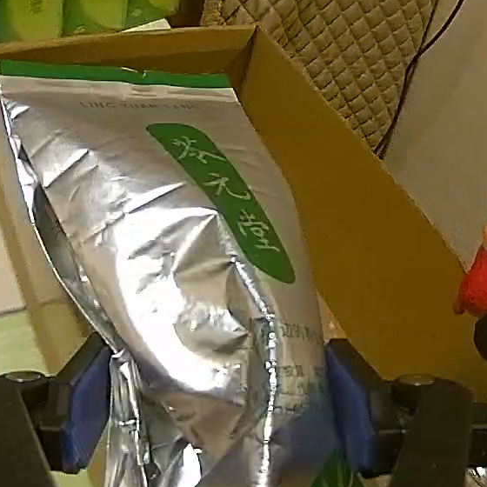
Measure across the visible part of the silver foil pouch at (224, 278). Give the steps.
Actual span ≈ 5.3 cm
Opposite edges: (84, 314), (308, 258)
Span in the image = √((308 − 84)² + (314 − 258)²) = 231 px
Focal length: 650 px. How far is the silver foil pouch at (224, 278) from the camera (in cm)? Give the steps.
Distance from the camera = focal length × actual span / span in the image = 650 × 5.3 / 231 = 14.9 cm
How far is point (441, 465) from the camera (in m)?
0.074
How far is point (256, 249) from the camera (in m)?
0.145
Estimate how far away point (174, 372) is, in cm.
13.0
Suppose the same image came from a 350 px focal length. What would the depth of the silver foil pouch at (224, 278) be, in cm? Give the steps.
Distance from the camera = focal length × actual span / span in the image = 350 × 5.3 / 231 = 8.0 cm
